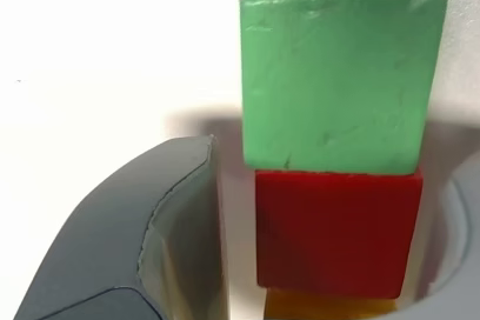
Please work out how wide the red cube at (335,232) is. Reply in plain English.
It's about 1.5 in across.
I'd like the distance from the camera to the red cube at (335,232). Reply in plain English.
Depth: 4.5 in.
